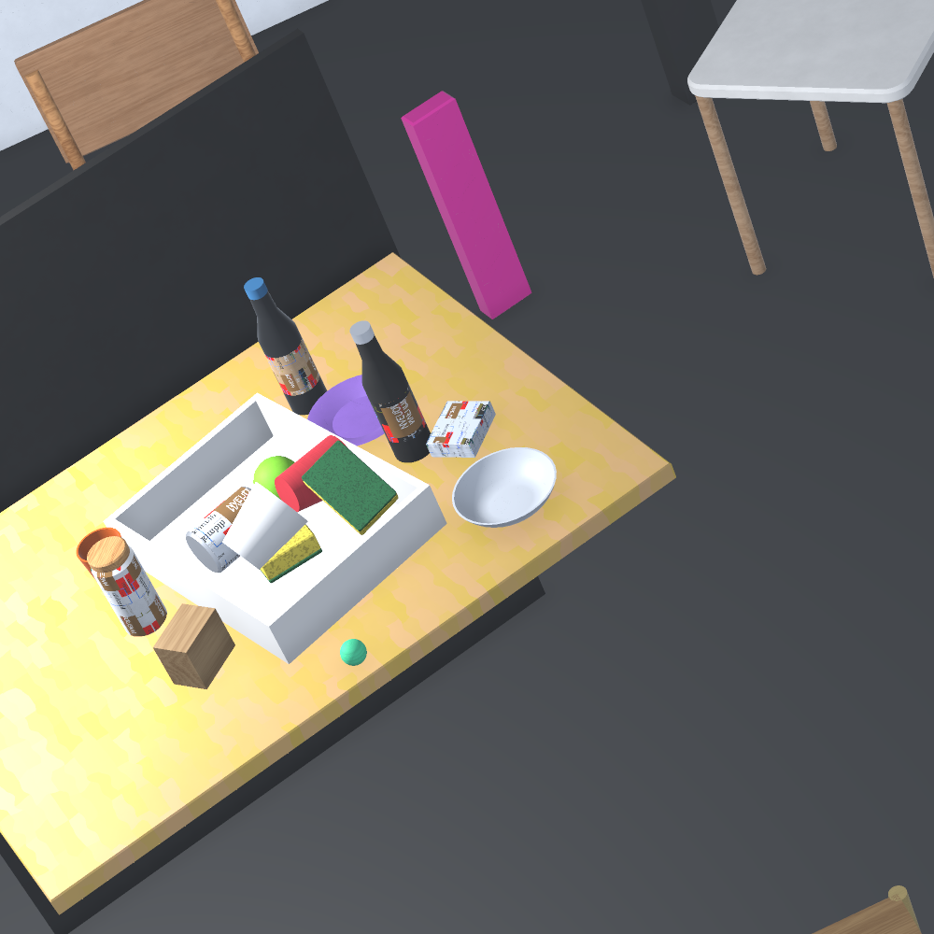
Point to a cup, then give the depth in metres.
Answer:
[262,527], 3.618 metres

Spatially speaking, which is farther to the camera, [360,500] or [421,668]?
[421,668]

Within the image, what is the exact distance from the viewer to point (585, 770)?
171.64 inches

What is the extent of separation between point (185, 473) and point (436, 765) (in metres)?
0.876

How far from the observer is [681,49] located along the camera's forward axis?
556.0 cm

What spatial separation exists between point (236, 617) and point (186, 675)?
0.104 meters

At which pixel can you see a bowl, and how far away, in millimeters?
[504, 487], 3677 millimeters

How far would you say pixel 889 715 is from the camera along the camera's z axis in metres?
4.236

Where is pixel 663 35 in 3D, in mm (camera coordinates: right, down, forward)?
(409, -896, 5541)

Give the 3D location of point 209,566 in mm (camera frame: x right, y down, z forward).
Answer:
(-361, 139, 3734)

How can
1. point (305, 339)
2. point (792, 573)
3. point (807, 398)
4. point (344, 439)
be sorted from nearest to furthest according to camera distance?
point (344, 439) → point (305, 339) → point (792, 573) → point (807, 398)

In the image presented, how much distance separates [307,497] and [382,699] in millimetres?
1007

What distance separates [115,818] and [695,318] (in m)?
2.030

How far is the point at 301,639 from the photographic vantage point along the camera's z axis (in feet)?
11.680

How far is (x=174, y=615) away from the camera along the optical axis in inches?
141.43

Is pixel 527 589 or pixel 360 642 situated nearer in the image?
pixel 360 642

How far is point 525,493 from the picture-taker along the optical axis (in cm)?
365.4

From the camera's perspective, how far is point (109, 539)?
3.641 metres

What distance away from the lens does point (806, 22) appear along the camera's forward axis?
4896 millimetres
